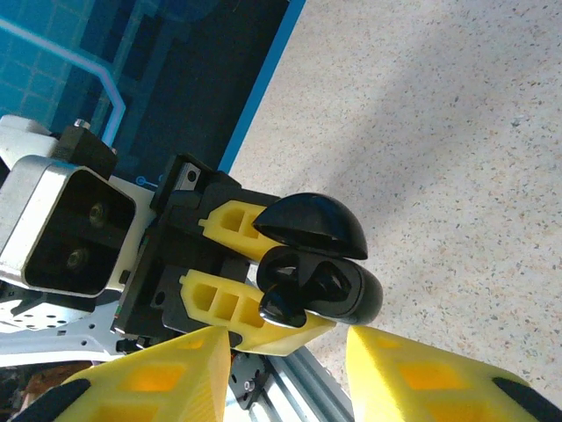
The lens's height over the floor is 0.283 metres.
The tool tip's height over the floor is 0.219 metres.
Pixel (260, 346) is 0.198 metres above the floor.
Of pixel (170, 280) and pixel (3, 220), pixel (3, 220) is higher.
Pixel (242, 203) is 0.209 metres above the floor.
